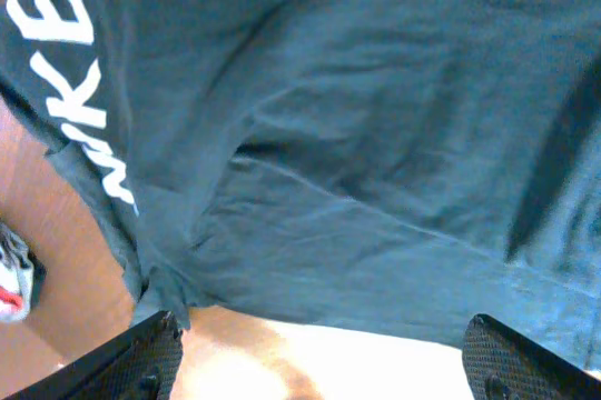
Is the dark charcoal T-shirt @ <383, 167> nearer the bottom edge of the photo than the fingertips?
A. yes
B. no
B
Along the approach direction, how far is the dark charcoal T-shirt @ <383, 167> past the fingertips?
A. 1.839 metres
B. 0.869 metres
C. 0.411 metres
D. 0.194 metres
D
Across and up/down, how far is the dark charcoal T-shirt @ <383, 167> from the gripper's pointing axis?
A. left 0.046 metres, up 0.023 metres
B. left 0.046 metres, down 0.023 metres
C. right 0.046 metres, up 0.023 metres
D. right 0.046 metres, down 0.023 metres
D
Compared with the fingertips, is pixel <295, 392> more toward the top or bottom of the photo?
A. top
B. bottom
B
